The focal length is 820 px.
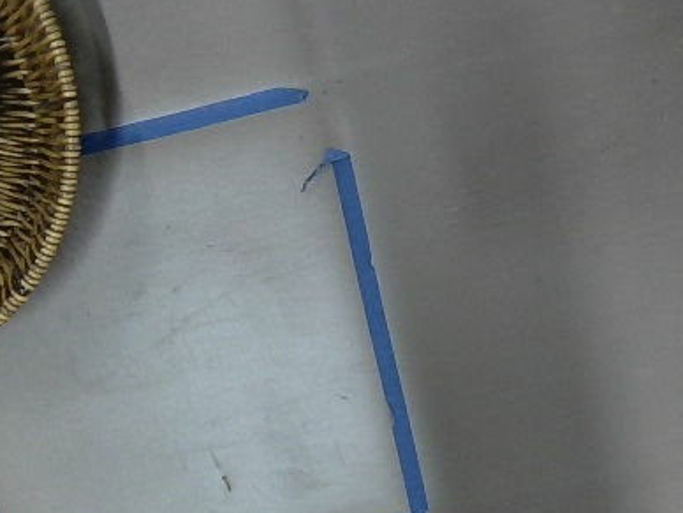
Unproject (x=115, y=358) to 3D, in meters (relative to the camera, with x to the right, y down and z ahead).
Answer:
(-0.119, 0.054, 0.436)

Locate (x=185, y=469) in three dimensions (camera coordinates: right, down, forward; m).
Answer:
(-0.084, 0.115, 0.443)

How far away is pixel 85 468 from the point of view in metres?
0.45

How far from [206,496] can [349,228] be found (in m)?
0.17

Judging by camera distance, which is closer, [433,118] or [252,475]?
[433,118]

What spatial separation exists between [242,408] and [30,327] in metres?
0.12

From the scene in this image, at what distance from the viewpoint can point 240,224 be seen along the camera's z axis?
421mm

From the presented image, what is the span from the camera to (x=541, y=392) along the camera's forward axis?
425 mm

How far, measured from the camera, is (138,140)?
0.42 meters

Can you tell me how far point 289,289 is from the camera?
425 mm

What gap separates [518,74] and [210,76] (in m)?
0.15

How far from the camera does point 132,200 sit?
0.42 meters

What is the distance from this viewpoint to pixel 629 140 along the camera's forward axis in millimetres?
403

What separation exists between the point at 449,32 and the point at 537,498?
0.25 meters

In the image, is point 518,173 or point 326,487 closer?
point 518,173

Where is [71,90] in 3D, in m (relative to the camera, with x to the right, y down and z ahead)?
(-0.121, -0.074, 0.380)

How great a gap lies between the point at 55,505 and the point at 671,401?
1.106ft

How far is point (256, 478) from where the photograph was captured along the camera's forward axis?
441 mm

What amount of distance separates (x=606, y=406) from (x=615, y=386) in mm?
11

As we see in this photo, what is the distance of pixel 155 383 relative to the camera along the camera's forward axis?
0.44 metres

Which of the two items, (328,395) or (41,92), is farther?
(328,395)
